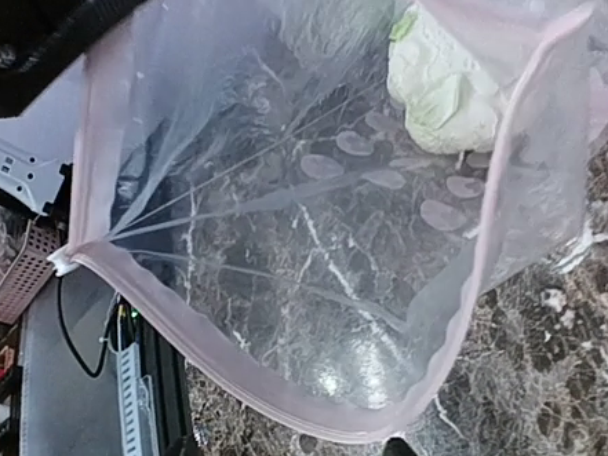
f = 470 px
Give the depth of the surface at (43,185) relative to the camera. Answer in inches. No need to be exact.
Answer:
Approximately 18 inches.
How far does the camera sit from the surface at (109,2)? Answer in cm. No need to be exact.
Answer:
Approximately 10 centimeters.
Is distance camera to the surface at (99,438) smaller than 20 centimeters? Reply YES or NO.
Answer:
NO.
